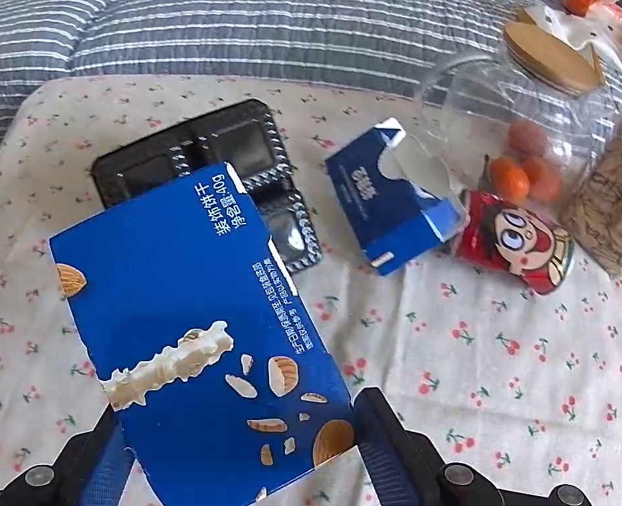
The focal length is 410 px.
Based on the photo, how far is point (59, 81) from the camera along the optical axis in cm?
39.4

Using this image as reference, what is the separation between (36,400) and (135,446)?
184mm

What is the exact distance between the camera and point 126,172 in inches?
7.72

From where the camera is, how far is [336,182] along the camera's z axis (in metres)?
0.294

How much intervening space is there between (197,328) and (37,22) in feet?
1.902

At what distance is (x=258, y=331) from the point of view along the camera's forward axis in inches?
3.95

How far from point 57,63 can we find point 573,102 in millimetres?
554

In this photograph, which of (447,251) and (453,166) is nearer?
(447,251)

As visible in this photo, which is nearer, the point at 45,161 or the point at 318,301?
the point at 318,301

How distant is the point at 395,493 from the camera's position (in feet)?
0.258

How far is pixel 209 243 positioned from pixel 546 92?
0.271m

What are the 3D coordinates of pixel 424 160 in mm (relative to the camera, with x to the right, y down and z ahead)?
(81, -66, 276)

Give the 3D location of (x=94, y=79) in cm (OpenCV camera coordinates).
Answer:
(-24.1, -20.9, 39.4)

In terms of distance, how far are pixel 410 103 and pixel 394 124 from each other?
0.099m

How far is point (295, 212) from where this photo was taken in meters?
0.235

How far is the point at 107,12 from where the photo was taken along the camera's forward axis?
426 mm

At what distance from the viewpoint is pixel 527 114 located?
265 mm

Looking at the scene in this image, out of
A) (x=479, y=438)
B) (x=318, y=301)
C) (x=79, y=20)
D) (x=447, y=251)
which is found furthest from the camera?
(x=79, y=20)

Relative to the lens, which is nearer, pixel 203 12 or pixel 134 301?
pixel 134 301

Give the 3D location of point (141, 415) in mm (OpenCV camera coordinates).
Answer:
(-41, 40, 87)

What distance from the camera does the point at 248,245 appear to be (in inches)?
4.24

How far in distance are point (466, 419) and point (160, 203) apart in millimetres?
209

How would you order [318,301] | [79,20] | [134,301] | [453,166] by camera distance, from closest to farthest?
[134,301] < [318,301] < [453,166] < [79,20]
